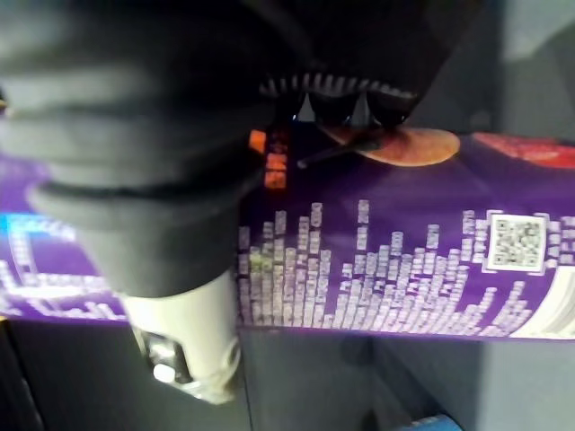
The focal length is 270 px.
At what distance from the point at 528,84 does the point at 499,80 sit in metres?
0.022

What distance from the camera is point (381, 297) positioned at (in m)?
0.074

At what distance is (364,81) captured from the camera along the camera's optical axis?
0.206 ft

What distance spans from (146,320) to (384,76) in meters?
0.079

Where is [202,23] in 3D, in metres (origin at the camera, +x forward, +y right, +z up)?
(0.039, -0.011, 0.029)

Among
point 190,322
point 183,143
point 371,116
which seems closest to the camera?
point 183,143

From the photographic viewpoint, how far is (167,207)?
0.047 m

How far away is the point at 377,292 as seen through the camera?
7.4 cm

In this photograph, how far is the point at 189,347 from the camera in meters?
0.068

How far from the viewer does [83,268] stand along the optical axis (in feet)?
0.248

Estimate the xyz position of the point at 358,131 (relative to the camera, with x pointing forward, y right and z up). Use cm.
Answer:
(8.2, 2.4, 2.8)

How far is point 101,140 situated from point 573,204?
111 millimetres

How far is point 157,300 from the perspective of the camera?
2.35 inches

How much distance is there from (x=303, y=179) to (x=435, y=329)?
2.30 inches

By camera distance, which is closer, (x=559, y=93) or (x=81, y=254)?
(x=81, y=254)

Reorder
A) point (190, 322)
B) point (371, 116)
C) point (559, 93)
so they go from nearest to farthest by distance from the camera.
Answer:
1. point (190, 322)
2. point (371, 116)
3. point (559, 93)

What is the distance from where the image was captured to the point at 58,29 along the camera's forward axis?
0.035 metres

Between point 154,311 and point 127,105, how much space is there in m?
0.043

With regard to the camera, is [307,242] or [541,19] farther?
[541,19]

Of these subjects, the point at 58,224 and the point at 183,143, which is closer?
the point at 183,143

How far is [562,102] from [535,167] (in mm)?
119

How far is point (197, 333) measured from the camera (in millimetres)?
67

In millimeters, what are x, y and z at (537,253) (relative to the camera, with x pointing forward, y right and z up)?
(72, 69, -7)
